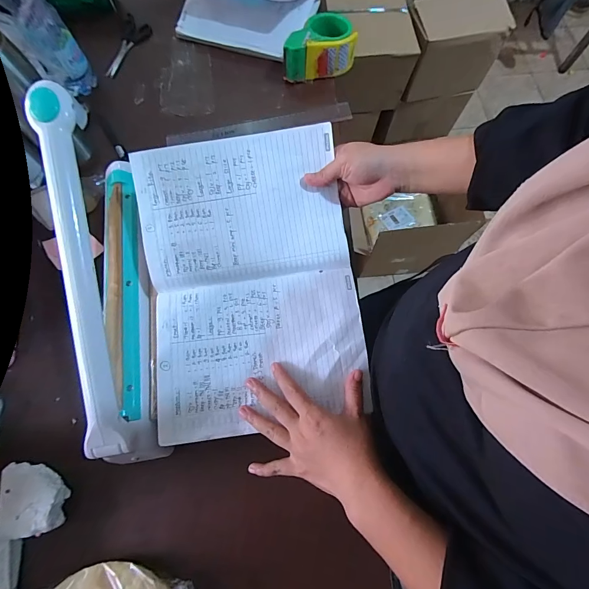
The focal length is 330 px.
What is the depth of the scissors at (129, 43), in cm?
64.6
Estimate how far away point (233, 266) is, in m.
0.344
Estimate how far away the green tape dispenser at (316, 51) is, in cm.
60.6
